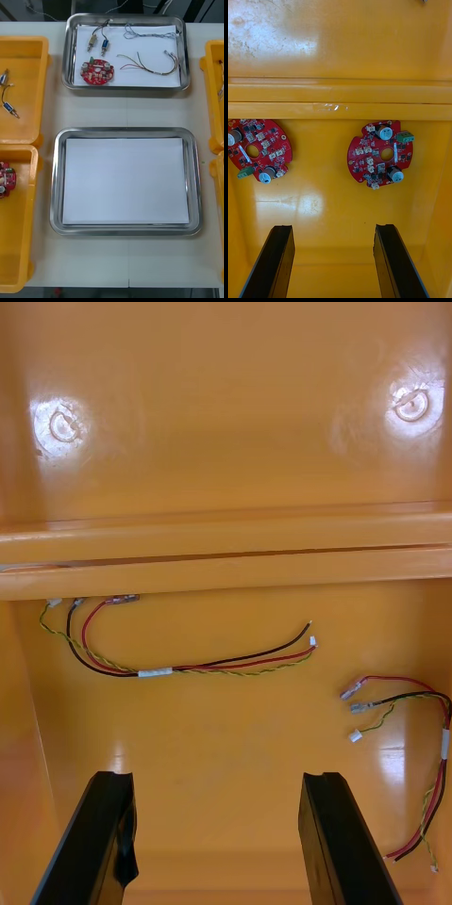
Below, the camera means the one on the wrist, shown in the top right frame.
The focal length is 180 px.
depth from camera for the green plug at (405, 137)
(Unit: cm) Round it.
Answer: Approximately 22 centimetres
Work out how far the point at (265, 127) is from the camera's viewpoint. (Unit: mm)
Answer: Approximately 220 millimetres
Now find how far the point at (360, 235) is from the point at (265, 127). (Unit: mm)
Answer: Approximately 225 millimetres
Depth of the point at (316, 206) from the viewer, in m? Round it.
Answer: Approximately 0.28 metres
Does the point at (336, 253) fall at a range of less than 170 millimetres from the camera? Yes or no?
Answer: No
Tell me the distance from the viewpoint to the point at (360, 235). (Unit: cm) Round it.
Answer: Approximately 30 centimetres
